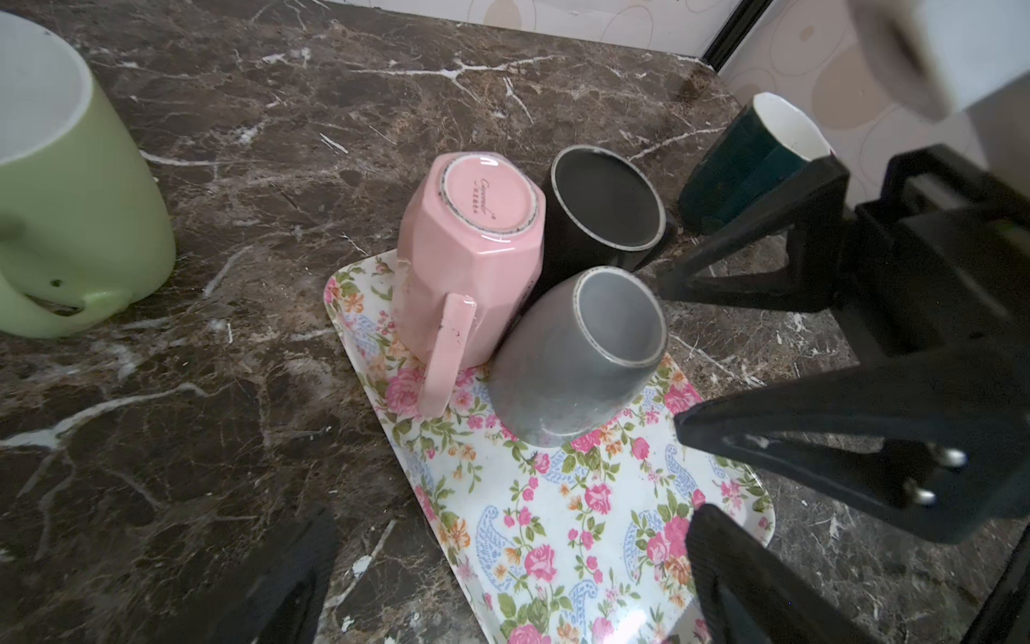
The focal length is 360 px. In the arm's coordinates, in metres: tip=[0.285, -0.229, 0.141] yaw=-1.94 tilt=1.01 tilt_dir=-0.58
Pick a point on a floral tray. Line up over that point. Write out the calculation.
Floral tray: pixel (556, 529)
Where the gripper would land: (436, 535)
Offset right in the picture ~ 0.075 m
Offset up in the picture ~ 0.002 m
Picture right, in the arm's axes = (cos(yaw), sin(yaw)) = (cos(-1.94), sin(-1.94)) = (-0.361, -0.933)
Picture up, in the arm's axes = (-sin(yaw), cos(yaw)) = (0.933, -0.361)
Move = offset right * picture right + offset up * picture up = 0.075 * (-0.361, -0.933) + 0.002 * (0.933, -0.361) = (-0.025, -0.071) m
New position = tip + move = (0.285, -0.229) + (-0.025, -0.071) = (0.260, -0.300) m
Distance to move = sqrt((-0.025)**2 + (-0.071)**2) = 0.075 m
Lined up to begin with (within 0.02 m)? 0.075 >= 0.02, so no
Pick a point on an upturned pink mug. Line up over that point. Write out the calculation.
Upturned pink mug: pixel (468, 266)
Where the gripper would land: (436, 535)
Offset right in the picture ~ -0.009 m (measured parallel to the ground, though from here the point appears right of the landing spot)
Offset up in the picture ~ 0.097 m
Picture right, in the arm's axes = (cos(yaw), sin(yaw)) = (cos(-1.94), sin(-1.94)) = (-0.361, -0.933)
Picture up, in the arm's axes = (-sin(yaw), cos(yaw)) = (0.933, -0.361)
Move = offset right * picture right + offset up * picture up = -0.009 * (-0.361, -0.933) + 0.097 * (0.933, -0.361) = (0.094, -0.027) m
New position = tip + move = (0.285, -0.229) + (0.094, -0.027) = (0.379, -0.256) m
Distance to move = sqrt(0.094**2 + (-0.027)**2) = 0.098 m
Lined up to begin with (within 0.02 m)? 0.098 >= 0.02, so no
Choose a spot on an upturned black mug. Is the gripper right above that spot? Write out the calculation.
Upturned black mug: pixel (604, 199)
Where the gripper would land: (436, 535)
Offset right in the picture ~ 0.074 m
Offset up in the picture ~ 0.167 m
Picture right, in the arm's axes = (cos(yaw), sin(yaw)) = (cos(-1.94), sin(-1.94)) = (-0.361, -0.933)
Picture up, in the arm's axes = (-sin(yaw), cos(yaw)) = (0.933, -0.361)
Move = offset right * picture right + offset up * picture up = 0.074 * (-0.361, -0.933) + 0.167 * (0.933, -0.361) = (0.129, -0.129) m
New position = tip + move = (0.285, -0.229) + (0.129, -0.129) = (0.414, -0.358) m
Distance to move = sqrt(0.129**2 + (-0.129)**2) = 0.182 m
Lined up (within 0.02 m)? 0.182 >= 0.02, so no
